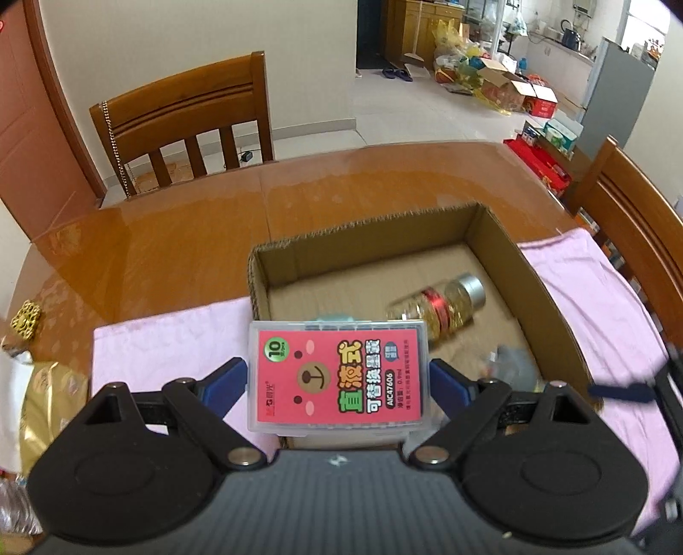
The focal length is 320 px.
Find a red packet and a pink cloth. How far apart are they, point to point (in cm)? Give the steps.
Red packet: at (316, 376), depth: about 13.8 cm
Pink cloth: at (572, 261), depth: about 36.5 cm
Gap in the image plane: about 35.5 cm
Depth gap = 36.5 - 13.8 = 22.7 cm
Straight-line distance = sqrt(gap in the image plane^2 + depth gap^2) = sqrt(35.5^2 + 22.7^2) = 42.1 cm
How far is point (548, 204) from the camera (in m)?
0.439
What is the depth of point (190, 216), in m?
0.406
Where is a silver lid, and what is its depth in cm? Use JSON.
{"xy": [470, 282], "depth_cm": 27.6}
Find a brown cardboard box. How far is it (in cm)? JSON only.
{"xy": [352, 268], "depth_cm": 33.9}
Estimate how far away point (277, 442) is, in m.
0.247
